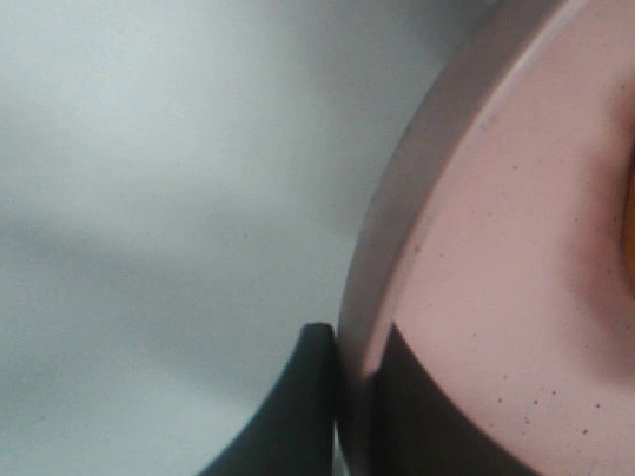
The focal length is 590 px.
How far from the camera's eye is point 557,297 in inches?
5.19

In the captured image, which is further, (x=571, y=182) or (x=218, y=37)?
(x=218, y=37)

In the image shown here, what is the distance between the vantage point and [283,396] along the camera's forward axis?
3.51 inches

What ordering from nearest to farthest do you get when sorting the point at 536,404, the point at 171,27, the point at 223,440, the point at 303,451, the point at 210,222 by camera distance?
the point at 303,451 → the point at 536,404 → the point at 171,27 → the point at 210,222 → the point at 223,440

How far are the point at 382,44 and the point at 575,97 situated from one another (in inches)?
5.25

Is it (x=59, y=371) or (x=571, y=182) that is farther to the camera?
(x=59, y=371)

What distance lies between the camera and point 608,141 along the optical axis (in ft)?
0.394

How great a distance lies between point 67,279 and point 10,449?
0.219 feet

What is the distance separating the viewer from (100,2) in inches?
6.79

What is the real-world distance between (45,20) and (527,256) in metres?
0.141

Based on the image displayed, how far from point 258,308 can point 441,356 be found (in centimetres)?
13.7

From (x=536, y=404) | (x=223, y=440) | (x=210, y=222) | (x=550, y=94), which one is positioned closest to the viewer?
(x=550, y=94)

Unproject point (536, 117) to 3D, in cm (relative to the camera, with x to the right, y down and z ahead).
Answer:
(4.2, -2.3, 11.0)

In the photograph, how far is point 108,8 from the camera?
0.174 metres

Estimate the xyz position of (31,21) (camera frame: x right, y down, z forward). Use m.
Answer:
(-0.078, -0.059, 0.163)

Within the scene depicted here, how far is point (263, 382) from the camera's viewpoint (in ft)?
0.888

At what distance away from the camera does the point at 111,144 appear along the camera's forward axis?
0.620 feet

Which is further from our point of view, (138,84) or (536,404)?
(138,84)

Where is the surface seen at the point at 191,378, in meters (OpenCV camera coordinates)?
(-0.051, 0.057, 0.247)

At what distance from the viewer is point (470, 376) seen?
12.9cm

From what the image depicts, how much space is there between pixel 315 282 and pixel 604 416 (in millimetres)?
138

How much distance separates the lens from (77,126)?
0.181 m

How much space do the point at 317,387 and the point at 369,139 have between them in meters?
0.169
